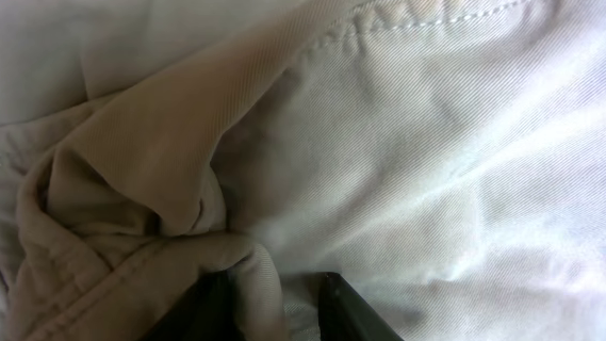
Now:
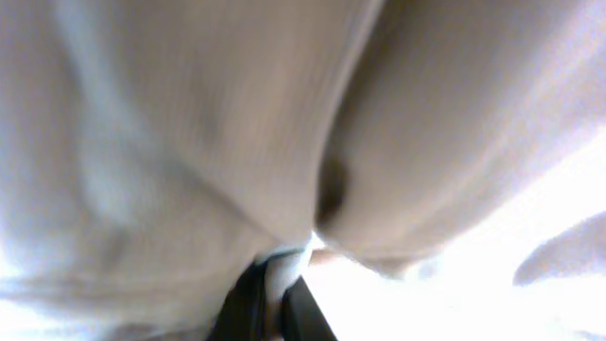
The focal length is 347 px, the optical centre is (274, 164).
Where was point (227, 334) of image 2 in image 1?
on the gripper
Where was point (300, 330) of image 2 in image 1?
on the gripper
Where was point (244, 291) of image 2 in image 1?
on the gripper
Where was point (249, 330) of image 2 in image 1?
on the gripper
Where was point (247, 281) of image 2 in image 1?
on the gripper
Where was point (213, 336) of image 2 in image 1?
on the gripper
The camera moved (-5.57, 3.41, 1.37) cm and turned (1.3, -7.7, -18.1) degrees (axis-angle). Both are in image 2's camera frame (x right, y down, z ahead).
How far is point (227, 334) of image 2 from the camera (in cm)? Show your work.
Match in image 1: it moves with the camera, so can't triangulate
Estimated depth ≈ 6.0 cm
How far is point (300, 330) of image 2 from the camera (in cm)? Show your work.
Match in image 1: it moves with the camera, so can't triangulate
Estimated depth ≈ 6.1 cm
